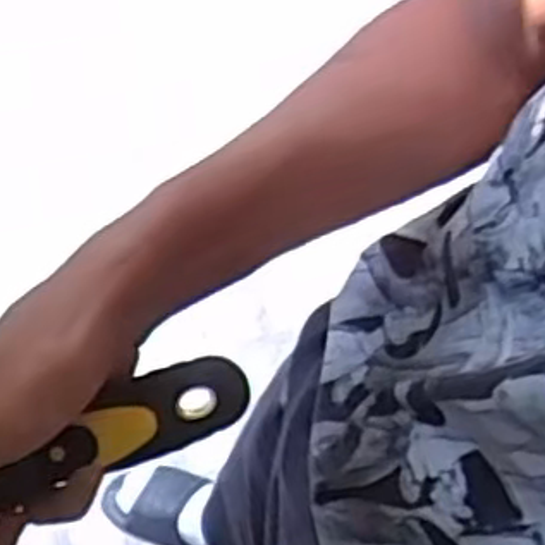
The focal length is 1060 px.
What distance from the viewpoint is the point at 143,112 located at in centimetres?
223.7

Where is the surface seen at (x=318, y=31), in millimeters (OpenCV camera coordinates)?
(91, -495, 2255)

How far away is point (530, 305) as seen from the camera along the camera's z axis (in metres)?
0.427

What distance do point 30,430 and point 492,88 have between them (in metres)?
0.254

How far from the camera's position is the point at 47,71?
7.045 feet

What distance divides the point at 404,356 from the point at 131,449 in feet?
0.583

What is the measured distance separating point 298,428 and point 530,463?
0.213 m

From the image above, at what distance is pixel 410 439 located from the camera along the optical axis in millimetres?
467

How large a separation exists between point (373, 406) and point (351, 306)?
0.319ft

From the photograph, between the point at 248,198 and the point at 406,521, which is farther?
the point at 406,521

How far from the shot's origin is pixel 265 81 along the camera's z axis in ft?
7.428

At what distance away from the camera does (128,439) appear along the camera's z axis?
0.386 meters

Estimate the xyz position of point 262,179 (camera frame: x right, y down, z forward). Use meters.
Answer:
(-0.005, -0.036, 0.422)

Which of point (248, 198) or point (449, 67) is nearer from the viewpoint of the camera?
point (248, 198)

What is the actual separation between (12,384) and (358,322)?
246 mm

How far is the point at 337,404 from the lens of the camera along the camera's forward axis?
0.532m

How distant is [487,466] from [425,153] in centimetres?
13.5

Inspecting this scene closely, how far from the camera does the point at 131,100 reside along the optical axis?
2217 mm

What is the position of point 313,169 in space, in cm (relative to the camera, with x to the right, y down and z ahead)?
(1.6, -4.1, 43.8)

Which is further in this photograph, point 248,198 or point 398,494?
point 398,494

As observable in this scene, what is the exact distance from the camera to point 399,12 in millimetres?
472
